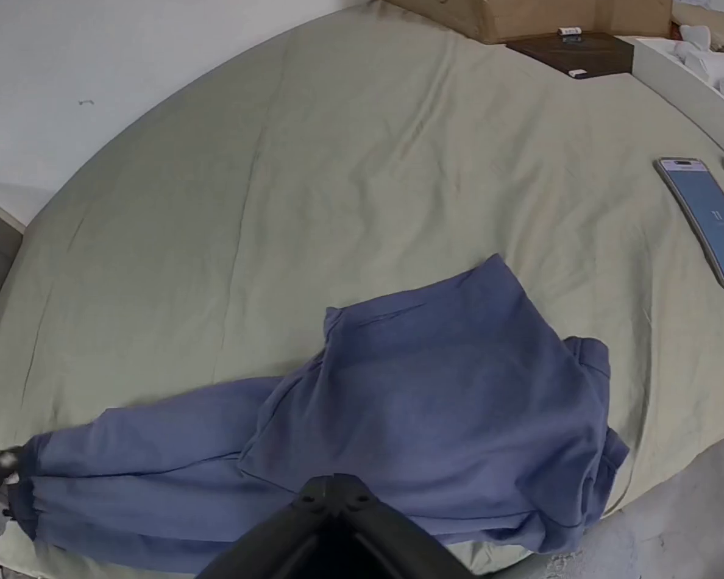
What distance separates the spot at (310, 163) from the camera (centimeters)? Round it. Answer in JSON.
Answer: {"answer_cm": 40}
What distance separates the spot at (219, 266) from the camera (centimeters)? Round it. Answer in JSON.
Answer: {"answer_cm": 35}
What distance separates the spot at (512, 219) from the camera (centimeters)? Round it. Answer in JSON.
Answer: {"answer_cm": 28}
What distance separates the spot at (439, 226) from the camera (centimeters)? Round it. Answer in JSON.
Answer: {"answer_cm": 30}
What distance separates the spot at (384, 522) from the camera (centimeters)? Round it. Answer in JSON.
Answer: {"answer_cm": 7}
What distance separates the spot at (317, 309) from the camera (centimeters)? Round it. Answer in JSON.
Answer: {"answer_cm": 28}
